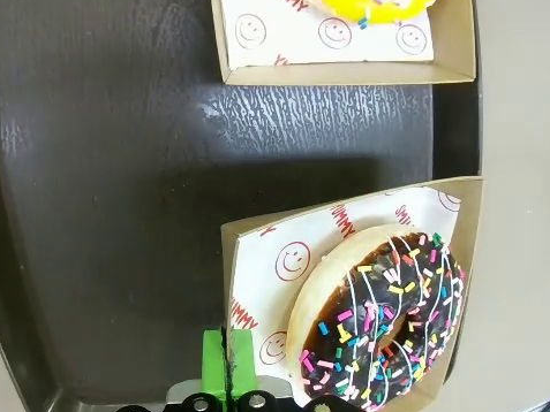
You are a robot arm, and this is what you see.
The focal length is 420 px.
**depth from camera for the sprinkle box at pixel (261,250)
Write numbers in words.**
six inches

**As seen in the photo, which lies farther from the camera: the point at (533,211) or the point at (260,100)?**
the point at (533,211)

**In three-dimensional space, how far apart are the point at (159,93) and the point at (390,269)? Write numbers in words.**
six inches

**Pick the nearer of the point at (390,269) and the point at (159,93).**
the point at (390,269)

